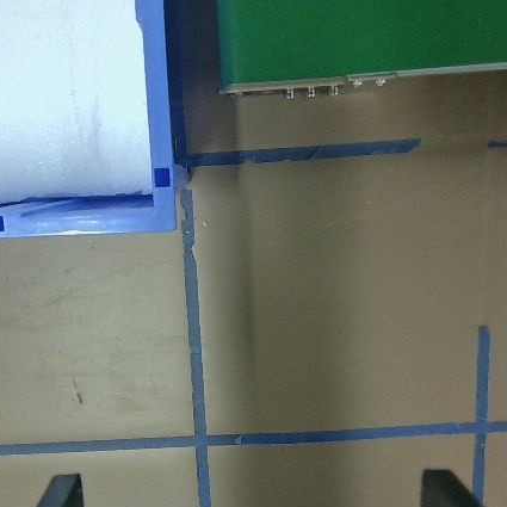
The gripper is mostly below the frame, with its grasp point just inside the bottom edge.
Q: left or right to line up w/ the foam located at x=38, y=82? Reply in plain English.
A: Should be left.
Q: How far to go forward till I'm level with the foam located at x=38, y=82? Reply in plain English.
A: Approximately 25.7 centimeters.
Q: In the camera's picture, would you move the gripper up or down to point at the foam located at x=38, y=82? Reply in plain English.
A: Camera frame says up.
